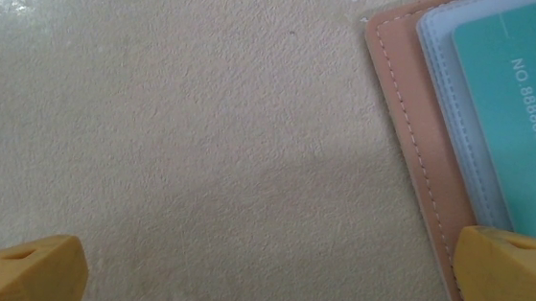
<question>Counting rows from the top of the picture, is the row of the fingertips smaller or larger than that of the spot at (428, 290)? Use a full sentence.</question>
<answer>The row number is smaller for the fingertips.</answer>
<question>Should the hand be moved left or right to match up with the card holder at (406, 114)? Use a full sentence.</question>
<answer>Relative to my fingers, the card holder at (406, 114) is on my right.</answer>
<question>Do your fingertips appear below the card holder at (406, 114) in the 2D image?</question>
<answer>Yes.</answer>
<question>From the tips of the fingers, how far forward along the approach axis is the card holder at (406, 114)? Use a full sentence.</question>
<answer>Moving straight along its axis, the tool tip reaches the level of the card holder at (406, 114) after 0.022 metres.</answer>
